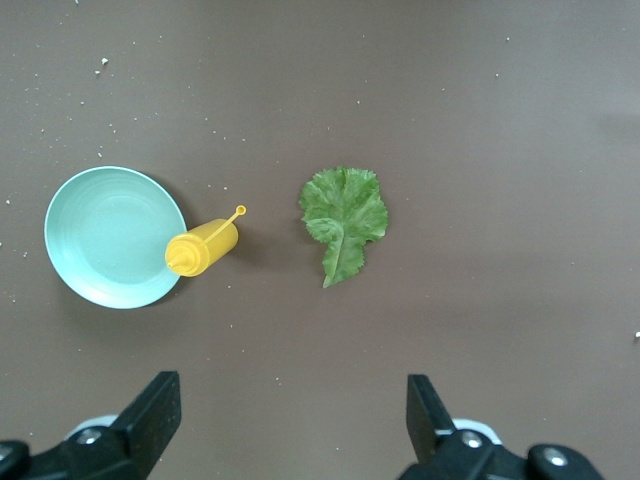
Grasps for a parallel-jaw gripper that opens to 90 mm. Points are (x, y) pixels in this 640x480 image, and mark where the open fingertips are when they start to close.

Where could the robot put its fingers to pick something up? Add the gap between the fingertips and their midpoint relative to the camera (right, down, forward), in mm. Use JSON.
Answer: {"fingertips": [[178, 224], [212, 276]], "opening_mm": 68, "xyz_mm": [-140, 10, 426]}

